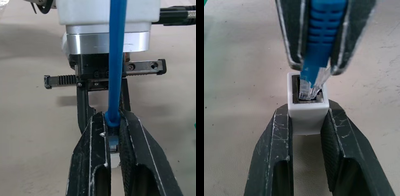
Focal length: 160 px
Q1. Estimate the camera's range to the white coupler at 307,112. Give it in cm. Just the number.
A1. 7.6

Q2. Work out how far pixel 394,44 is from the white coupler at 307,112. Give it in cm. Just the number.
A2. 11.7

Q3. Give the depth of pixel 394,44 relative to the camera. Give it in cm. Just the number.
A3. 14.6

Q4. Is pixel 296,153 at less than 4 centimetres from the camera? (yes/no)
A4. no

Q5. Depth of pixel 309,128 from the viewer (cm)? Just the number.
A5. 8.8

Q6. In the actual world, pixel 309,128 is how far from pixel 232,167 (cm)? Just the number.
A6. 5.0

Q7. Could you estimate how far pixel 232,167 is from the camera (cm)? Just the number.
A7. 8.9

